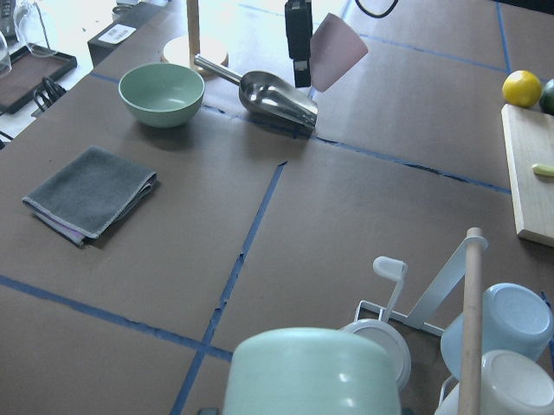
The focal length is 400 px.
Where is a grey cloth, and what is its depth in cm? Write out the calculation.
Position in the image: (95, 190)
Endpoints: (50, 225), (130, 161)
Span in the image = √((130 - 50)² + (225 - 161)²) = 102 px
True span ≈ 15.5 cm
Depth = focal length · true span / span in the image = 400 · 15.5 / 102 = 60.8 cm
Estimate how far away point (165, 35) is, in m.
0.951
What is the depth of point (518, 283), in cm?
56.0
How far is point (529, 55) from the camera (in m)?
1.071
